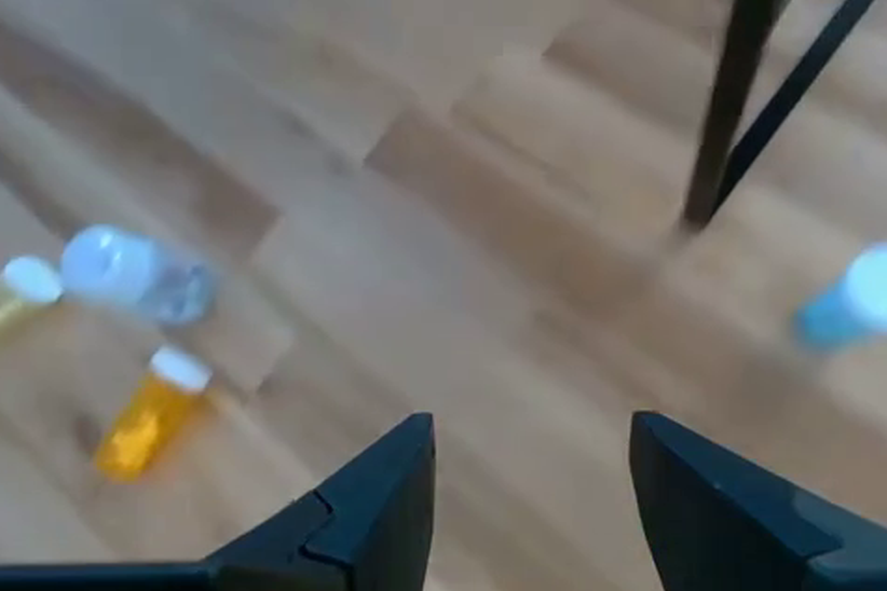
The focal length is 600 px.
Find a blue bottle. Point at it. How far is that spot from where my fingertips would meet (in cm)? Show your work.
Where the fingertips would meet: at (544, 434), depth ≈ 10.9 cm
Blue bottle: at (865, 297), depth ≈ 18.7 cm
Ahead = object depth − fingertip depth = 18.7 − 10.9 = 7.8 cm
Right of the fingertips ≈ 10.8 cm
Down from the fingertips ≈ -2.9 cm
Total distance = √(ahead² + right² + down²) = √(7.8² + 10.8² + (-2.9)²) = 13.6 cm
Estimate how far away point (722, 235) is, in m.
0.26
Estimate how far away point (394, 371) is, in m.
0.28
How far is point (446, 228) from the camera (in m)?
0.29
